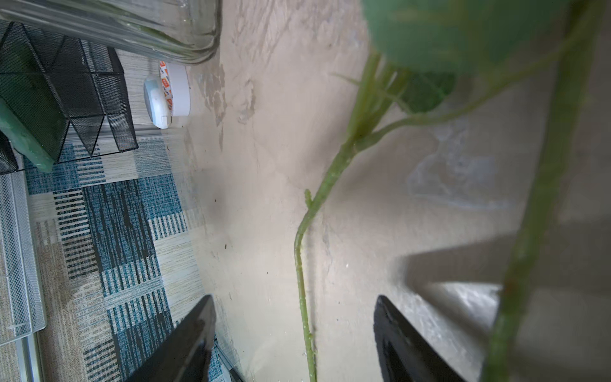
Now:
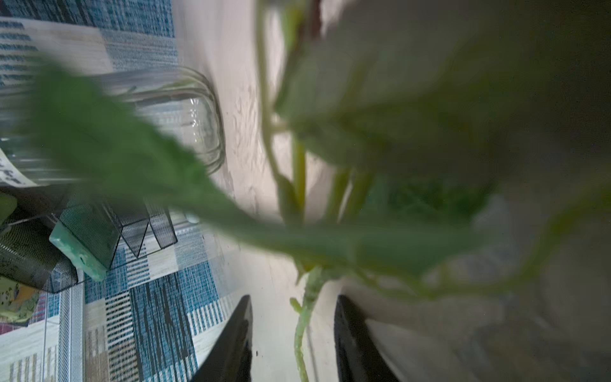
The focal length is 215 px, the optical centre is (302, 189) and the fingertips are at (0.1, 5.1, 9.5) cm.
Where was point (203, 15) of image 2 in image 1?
out of view
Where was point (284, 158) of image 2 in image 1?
[298, 45]
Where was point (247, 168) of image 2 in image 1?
[247, 59]
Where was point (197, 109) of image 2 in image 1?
out of view
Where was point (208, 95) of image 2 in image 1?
out of view
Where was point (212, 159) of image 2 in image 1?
[203, 46]
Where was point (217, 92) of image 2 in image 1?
out of view
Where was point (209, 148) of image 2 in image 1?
[200, 31]
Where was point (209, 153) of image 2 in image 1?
[200, 37]
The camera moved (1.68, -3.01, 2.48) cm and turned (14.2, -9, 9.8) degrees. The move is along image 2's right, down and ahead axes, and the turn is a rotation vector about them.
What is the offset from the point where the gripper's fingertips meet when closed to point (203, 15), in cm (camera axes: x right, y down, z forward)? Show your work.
Match in image 1: out of view, so can't triangulate
Depth ≈ 19.6 cm
Right of the camera ≈ -9.0 cm
Down from the camera ≈ -14.8 cm
Offset = (right, down, depth) - fingertips = (-9.0, -14.8, 19.6) - (0.1, 5.1, 9.5) = (-9.1, -19.9, 10.1) cm
Would closing now pinch that exact spot? no
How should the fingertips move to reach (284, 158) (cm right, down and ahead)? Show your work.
Match in image 1: (298, 45)
Lens distortion: small, but non-square pixels can throw off triangulation
Depth ≈ 11.4 cm
Right of the camera ≈ -1.0 cm
Down from the camera ≈ -1.5 cm
Offset = (right, down, depth) - fingertips = (-1.0, -1.5, 11.4) - (0.1, 5.1, 9.5) = (-1.1, -6.6, 1.9) cm
Would closing now pinch that exact spot? no
